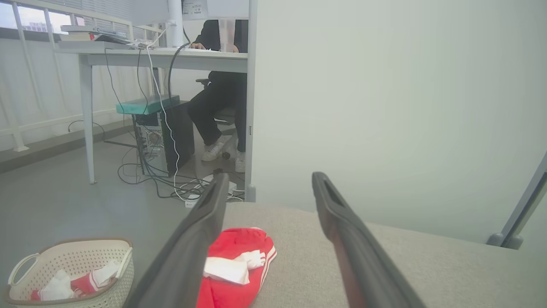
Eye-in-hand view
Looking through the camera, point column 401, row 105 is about 68 centimeters away.
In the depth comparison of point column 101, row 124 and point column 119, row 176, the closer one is point column 119, row 176.
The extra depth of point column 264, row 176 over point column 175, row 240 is 85 centimeters.
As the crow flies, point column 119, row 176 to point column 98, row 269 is 99 centimeters.
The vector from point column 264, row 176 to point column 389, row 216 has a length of 53 centimeters.
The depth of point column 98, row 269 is 70 centimeters.
